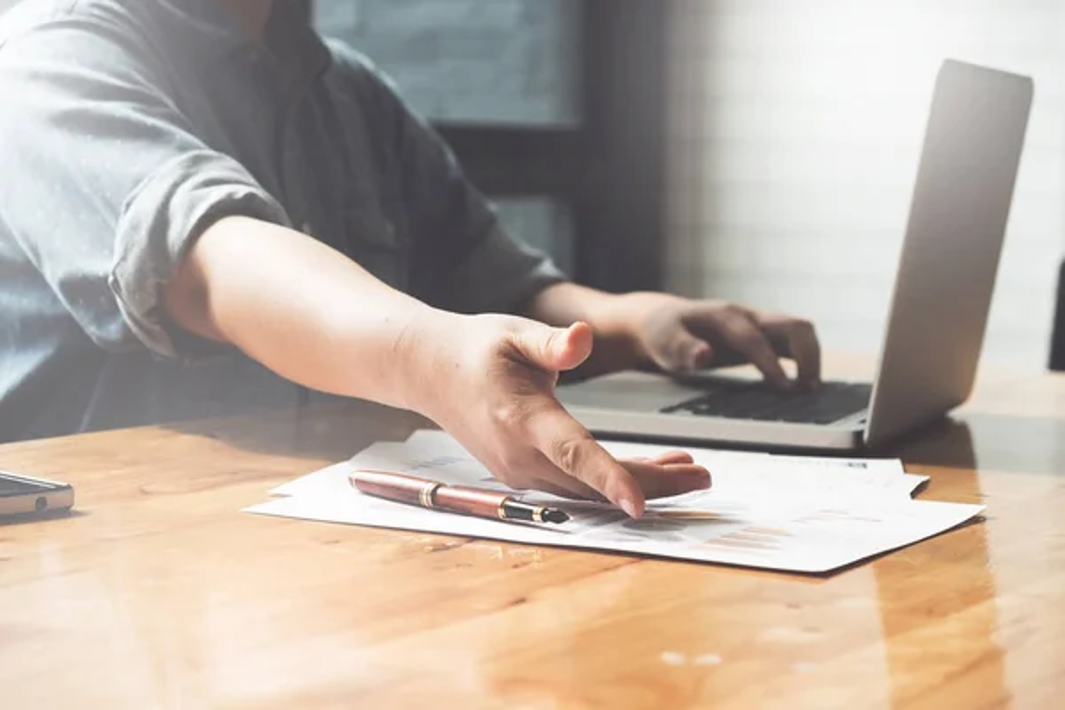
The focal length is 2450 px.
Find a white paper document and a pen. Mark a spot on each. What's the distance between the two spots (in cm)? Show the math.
White paper document: at (668, 528), depth ≈ 114.1 cm
Pen: at (451, 497), depth ≈ 116.5 cm
Difference in the image plane ≈ 10.2 cm
Depth difference = 116.5 − 114.1 = 2.4 cm
Total distance = √(difference in the image plane² + depth difference²) = √(10.2² + 2.4²) = 10.5 cm
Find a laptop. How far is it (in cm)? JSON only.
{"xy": [913, 316], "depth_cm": 137.2}
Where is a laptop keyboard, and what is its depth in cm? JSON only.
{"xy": [778, 403], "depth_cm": 148.6}
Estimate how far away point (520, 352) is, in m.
1.168
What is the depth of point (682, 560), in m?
1.090
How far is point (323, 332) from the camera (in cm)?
129.0
